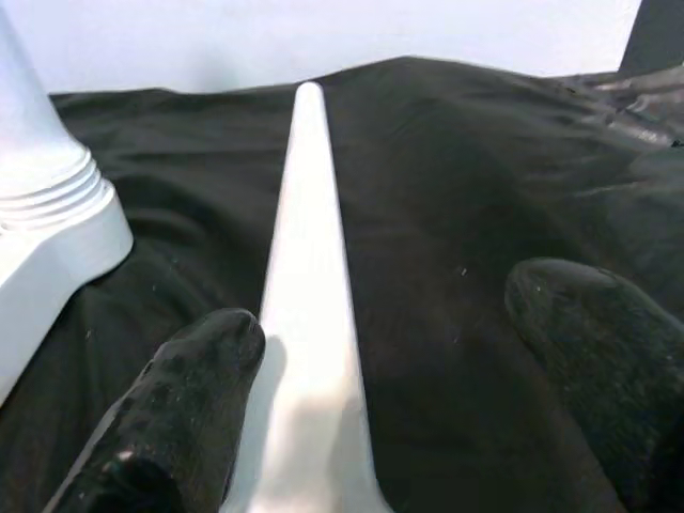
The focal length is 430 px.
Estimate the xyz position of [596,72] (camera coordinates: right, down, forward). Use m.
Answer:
(0.262, -0.185, 0.443)

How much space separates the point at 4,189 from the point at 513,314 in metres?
0.197

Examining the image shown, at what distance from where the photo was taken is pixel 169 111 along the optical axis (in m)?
0.407

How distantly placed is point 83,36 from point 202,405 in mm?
488

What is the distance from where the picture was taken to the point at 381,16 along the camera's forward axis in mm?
416

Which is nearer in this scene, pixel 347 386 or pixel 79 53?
pixel 347 386

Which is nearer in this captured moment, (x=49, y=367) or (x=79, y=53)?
(x=49, y=367)

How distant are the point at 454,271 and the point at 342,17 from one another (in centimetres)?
32.5

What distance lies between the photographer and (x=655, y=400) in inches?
2.38

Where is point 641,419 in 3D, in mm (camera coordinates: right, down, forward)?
(43, 24, 61)

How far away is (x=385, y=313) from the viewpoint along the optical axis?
0.595ft

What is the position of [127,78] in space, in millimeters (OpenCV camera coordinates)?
(-222, -180, 447)

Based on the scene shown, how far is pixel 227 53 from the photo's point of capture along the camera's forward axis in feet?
1.442

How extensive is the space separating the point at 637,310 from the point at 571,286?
0.013 metres

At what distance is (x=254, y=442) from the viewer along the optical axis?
103 millimetres

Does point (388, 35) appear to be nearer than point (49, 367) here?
No

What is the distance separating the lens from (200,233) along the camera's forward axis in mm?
239

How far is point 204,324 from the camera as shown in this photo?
9.4 cm

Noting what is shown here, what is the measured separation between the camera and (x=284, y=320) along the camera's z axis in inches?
5.37

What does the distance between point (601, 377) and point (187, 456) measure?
0.213 feet

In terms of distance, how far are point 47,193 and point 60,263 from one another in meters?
0.030

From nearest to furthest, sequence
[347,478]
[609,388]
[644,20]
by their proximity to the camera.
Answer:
[609,388] < [347,478] < [644,20]

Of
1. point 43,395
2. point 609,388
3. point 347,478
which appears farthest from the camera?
point 43,395
